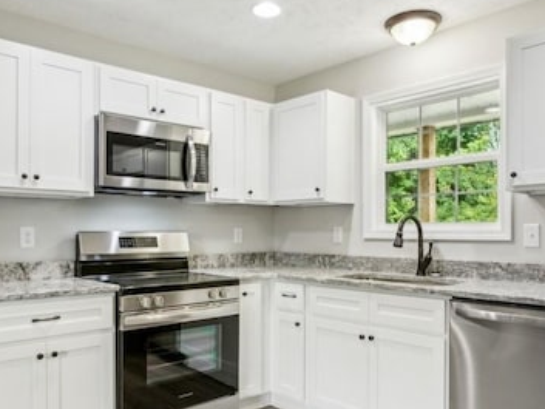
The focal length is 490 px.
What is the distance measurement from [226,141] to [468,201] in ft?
5.54

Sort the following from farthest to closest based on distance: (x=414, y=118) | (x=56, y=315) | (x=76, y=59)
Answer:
(x=414, y=118) > (x=76, y=59) > (x=56, y=315)

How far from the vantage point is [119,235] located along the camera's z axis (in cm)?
317

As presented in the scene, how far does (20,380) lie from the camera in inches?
87.0

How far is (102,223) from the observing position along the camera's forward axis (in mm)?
3144

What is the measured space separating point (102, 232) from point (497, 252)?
7.90 feet

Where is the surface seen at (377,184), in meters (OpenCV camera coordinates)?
(0.76, -0.14, 3.58)

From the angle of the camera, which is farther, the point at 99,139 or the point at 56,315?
the point at 99,139

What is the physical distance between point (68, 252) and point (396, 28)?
7.86 feet

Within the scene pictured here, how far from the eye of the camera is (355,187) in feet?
11.9

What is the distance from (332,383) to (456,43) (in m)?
2.23

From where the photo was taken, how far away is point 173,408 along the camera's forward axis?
2.69m

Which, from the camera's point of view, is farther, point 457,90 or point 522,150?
point 457,90

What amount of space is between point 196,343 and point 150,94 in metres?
1.56

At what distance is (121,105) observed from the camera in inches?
117

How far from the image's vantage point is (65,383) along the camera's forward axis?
92.1 inches

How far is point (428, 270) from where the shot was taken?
3.11m

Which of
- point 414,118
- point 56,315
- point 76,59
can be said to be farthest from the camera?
point 414,118

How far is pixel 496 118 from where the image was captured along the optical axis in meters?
3.07

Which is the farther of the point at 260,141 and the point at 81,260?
the point at 260,141

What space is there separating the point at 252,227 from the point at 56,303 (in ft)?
6.50

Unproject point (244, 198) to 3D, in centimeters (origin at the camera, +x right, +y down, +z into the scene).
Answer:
(-21, -4, 363)

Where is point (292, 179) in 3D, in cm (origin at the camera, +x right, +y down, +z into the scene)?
(15, -18, 366)
